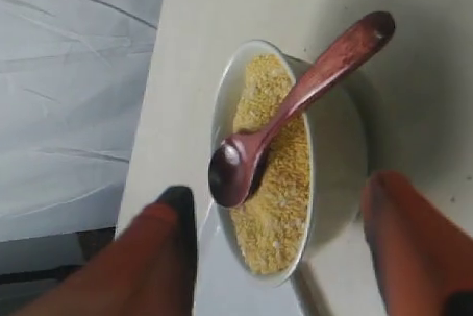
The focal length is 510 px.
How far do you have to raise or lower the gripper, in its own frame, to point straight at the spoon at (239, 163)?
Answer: down by 6.6 cm
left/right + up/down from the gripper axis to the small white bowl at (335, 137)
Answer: right by 2.6 cm; down by 3.1 cm
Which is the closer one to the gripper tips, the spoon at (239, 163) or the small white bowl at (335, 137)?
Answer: the small white bowl
